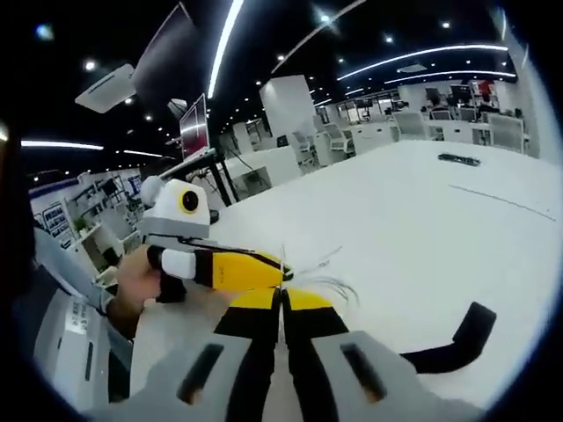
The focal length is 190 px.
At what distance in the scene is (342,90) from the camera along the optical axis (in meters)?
4.619

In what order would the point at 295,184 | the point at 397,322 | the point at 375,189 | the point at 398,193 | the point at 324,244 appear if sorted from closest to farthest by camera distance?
the point at 397,322, the point at 324,244, the point at 398,193, the point at 375,189, the point at 295,184

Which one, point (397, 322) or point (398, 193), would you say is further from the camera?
point (398, 193)

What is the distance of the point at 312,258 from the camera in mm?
223

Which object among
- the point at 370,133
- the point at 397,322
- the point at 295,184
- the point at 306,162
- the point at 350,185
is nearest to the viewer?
the point at 397,322

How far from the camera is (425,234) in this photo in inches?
7.18

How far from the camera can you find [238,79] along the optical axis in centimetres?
366.4

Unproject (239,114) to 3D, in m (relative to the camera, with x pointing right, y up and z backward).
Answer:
(-1.220, 2.814, -4.945)

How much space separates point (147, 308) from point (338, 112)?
5.657m

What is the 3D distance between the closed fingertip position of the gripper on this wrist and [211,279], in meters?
0.062

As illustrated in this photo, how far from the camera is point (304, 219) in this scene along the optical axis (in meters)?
0.325

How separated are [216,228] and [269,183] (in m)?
1.690

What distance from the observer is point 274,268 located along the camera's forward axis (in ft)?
0.388

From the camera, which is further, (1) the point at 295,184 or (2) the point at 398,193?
(1) the point at 295,184

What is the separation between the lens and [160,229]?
15.7 centimetres

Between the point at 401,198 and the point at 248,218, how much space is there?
1.037 ft

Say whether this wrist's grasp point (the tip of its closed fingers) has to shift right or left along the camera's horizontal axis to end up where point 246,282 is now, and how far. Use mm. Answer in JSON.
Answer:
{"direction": "left", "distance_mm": 34}

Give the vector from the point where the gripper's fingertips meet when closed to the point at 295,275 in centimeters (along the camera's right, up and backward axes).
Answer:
(0.5, -2.1, -7.5)

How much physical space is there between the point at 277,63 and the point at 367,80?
307.2 centimetres

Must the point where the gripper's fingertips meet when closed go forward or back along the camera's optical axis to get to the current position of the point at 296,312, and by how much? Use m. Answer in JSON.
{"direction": "back", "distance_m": 0.045}

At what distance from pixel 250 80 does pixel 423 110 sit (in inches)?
211.54

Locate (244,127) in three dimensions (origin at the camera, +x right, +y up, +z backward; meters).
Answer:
(-1.038, 2.307, -4.861)

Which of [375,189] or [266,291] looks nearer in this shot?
[266,291]

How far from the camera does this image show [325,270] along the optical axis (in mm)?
196

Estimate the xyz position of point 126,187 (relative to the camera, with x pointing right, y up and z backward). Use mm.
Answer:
(-4844, 670, -4316)

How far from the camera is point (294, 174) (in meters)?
2.104

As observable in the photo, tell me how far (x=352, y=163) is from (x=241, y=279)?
1.950 feet
